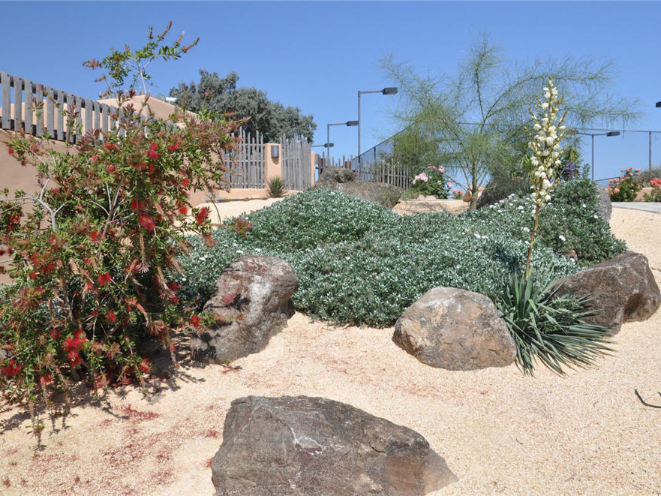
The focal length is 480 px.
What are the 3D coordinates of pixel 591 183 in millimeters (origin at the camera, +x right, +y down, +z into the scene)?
(4885, -1209, 9210)

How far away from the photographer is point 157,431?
3.43 m

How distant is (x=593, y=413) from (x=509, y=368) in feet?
2.71

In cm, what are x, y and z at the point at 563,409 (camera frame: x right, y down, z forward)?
(186, 129, 393)

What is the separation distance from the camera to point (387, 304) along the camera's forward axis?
17.4 ft

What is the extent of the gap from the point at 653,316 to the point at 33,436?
6488mm

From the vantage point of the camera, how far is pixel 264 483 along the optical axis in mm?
2665

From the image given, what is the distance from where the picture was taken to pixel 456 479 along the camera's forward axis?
2978mm

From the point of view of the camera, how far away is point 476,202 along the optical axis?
42.7 ft

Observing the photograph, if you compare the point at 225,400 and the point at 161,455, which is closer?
the point at 161,455

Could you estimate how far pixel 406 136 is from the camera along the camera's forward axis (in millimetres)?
13505

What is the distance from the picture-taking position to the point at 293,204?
9349 millimetres

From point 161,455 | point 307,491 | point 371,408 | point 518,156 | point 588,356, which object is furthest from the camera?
point 518,156

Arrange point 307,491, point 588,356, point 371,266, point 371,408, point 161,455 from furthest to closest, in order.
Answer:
point 371,266 → point 588,356 → point 371,408 → point 161,455 → point 307,491

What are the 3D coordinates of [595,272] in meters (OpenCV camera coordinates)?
(2.88, 0.27, 5.36)

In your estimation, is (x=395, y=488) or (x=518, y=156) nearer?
(x=395, y=488)

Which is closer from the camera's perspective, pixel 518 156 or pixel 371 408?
pixel 371 408

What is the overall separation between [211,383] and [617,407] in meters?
3.36

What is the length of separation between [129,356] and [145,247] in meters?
1.08

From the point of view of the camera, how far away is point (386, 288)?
5457 millimetres

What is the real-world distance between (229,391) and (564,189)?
7.72m

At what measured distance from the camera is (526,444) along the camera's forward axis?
3.41m

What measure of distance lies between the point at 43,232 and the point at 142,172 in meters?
0.90
